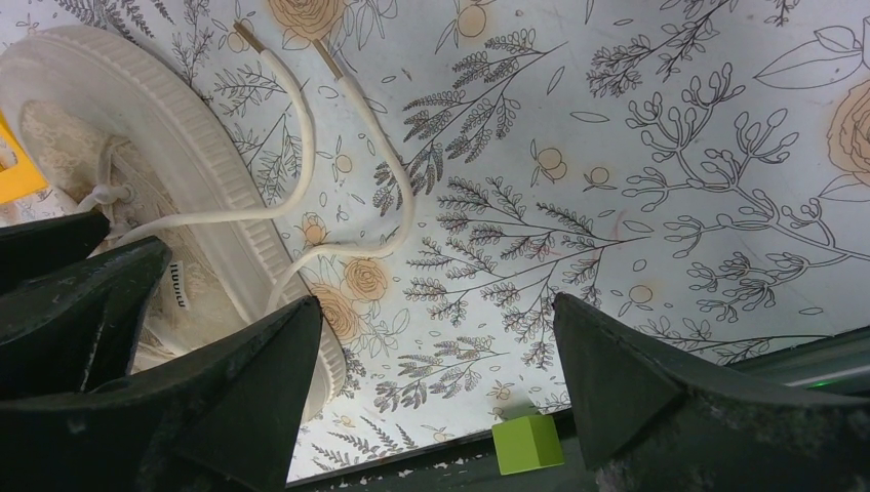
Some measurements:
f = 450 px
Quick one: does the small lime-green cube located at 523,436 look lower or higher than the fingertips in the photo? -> Lower
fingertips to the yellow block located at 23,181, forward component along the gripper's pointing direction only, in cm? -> 15.6
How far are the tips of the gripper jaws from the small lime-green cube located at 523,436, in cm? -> 11.9
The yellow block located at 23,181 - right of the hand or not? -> No
